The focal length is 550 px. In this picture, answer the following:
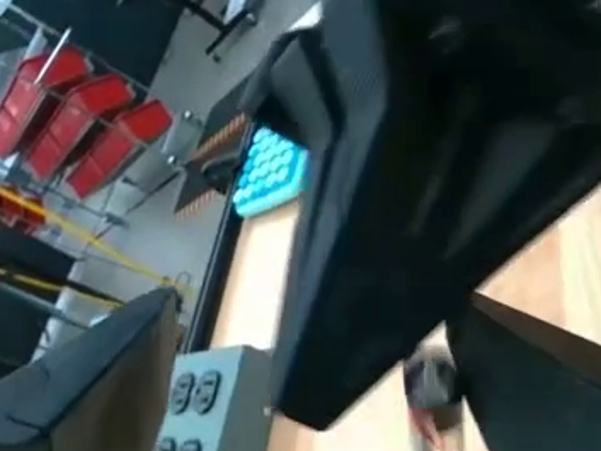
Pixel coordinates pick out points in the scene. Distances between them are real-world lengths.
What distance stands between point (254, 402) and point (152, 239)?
12.502ft

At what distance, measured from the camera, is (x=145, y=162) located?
4442mm

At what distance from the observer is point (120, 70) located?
13.725 feet

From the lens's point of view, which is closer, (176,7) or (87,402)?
(87,402)

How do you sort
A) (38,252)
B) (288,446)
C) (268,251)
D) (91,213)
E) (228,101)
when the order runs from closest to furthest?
1. (288,446)
2. (268,251)
3. (38,252)
4. (228,101)
5. (91,213)

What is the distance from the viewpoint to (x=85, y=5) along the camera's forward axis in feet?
13.749

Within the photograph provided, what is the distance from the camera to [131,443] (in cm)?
7.9

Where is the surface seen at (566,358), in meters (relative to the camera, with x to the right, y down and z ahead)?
(0.036, 0.018, 0.077)

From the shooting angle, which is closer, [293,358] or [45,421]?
[45,421]

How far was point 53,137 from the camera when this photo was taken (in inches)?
154.30

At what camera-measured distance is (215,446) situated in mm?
370

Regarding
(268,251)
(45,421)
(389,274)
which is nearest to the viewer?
(45,421)

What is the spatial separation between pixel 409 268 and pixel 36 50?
425.8 cm

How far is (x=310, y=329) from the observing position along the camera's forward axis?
90 mm

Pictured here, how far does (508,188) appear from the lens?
0.092 m

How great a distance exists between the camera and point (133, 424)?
0.080 metres

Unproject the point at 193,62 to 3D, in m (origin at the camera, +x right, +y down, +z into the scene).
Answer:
(-0.962, -1.458, 4.860)

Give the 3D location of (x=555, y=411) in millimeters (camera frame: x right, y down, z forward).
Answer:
(35, 26, 78)

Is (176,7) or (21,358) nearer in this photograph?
(21,358)

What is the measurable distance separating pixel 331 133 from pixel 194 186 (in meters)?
3.834

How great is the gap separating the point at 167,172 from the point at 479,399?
4.441 meters
